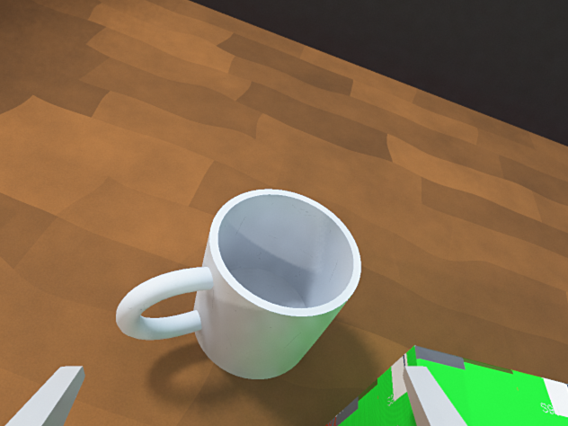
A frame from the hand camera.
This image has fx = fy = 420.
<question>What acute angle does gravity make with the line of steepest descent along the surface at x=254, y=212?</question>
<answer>0°</answer>
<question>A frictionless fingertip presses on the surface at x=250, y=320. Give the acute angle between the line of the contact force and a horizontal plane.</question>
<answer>1°</answer>
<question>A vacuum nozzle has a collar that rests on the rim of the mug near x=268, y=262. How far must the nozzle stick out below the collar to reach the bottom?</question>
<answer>6.4 cm</answer>
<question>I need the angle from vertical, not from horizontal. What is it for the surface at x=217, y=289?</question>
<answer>1°</answer>
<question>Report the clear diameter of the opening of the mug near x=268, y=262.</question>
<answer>6.4 cm</answer>
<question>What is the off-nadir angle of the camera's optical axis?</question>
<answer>46°</answer>
